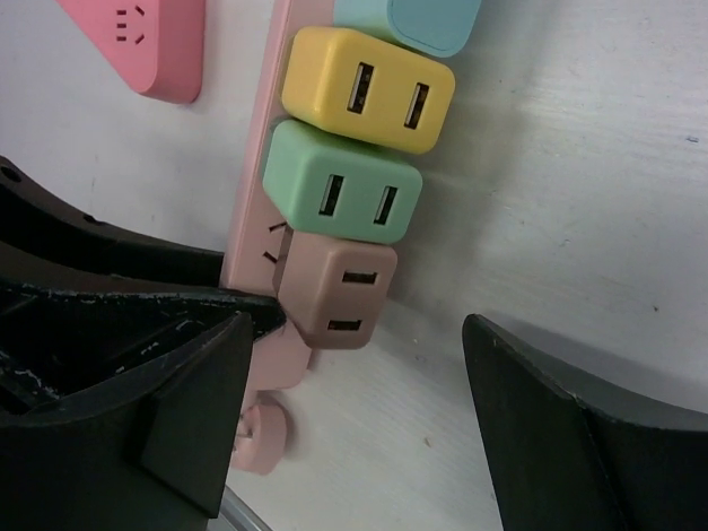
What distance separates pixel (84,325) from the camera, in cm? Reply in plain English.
The z-distance from the camera to pixel (84,325) is 15.1 cm.
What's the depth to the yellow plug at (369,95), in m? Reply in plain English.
The yellow plug at (369,95) has a depth from the camera of 0.118 m.
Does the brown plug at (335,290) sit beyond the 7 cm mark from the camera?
yes
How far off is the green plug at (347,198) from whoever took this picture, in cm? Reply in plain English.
In camera coordinates, the green plug at (347,198) has a depth of 12.8 cm.
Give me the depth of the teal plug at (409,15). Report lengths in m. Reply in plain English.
The estimated depth of the teal plug at (409,15) from the camera is 0.118 m.
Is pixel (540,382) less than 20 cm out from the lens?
yes
